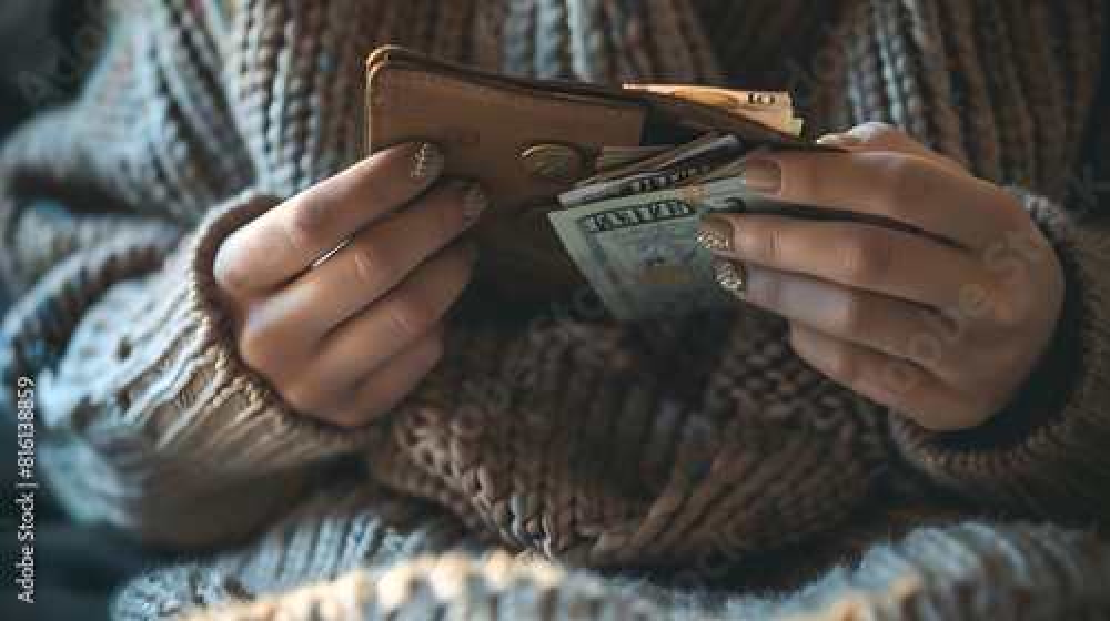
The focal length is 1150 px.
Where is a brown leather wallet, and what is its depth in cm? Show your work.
Position in the image: (527, 149)
Edges: (367, 127), (815, 145)
Size in the image = sqrt((815 - 367)**2 + (145 - 127)**2) = 448 px
True size ~ 17.5 cm
Distance from the camera = focal length * true size / size in the image = 1150 * 17.5 / 448 = 44.9 cm
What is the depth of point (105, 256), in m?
0.654
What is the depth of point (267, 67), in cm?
56.1
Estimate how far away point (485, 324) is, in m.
0.583
